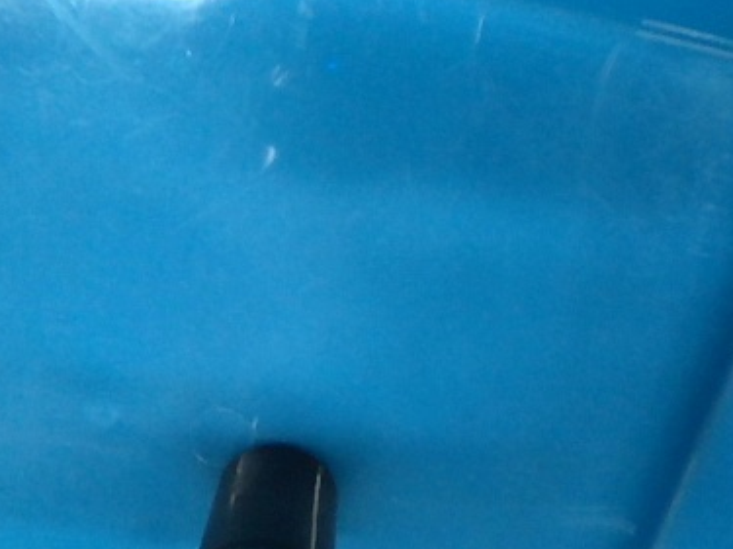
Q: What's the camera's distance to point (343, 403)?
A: 17.7 cm.
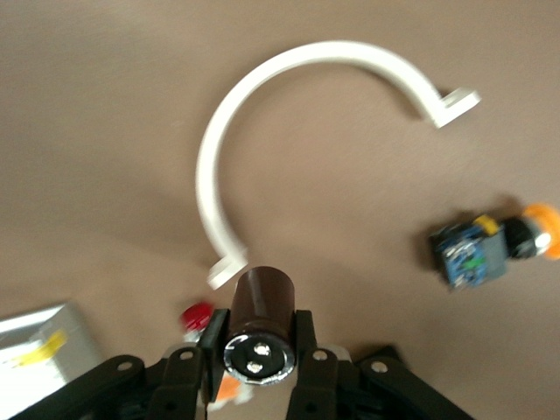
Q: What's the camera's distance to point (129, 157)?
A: 21.7 cm.
